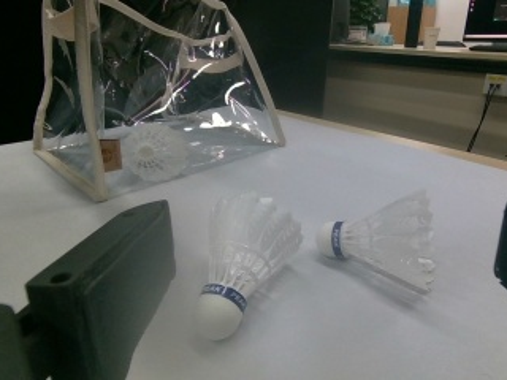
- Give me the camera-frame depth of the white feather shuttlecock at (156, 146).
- 360 mm
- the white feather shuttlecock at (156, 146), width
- 64 mm
